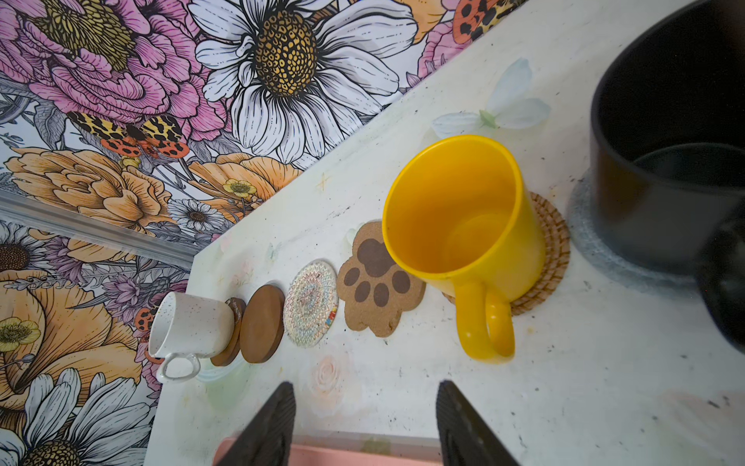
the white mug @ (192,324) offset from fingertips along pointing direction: 24 centimetres
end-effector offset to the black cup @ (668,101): 16 centimetres to the right; 9 centimetres up; 9 centimetres forward
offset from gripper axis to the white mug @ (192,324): 25 centimetres to the left; 18 centimetres down
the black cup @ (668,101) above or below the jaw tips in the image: above
